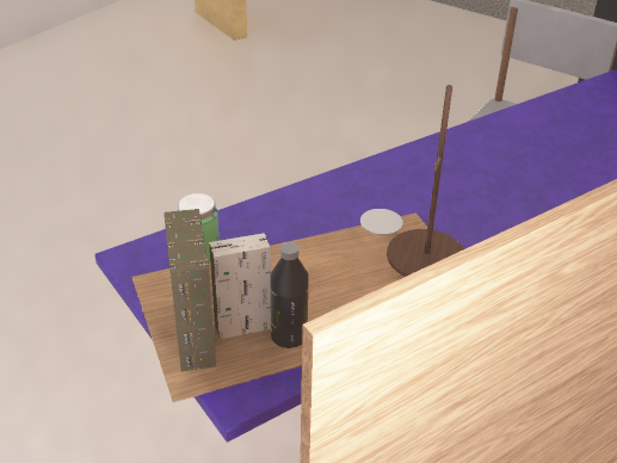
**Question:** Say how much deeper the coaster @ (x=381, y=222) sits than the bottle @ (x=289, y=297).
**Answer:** about 35 cm

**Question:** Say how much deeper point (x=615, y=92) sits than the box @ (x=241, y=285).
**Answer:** about 83 cm

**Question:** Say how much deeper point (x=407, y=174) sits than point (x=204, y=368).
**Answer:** about 48 cm

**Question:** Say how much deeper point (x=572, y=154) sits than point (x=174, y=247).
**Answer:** about 65 cm

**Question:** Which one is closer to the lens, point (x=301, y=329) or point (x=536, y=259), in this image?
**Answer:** point (x=536, y=259)

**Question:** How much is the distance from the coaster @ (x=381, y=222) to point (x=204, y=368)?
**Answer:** about 51 cm

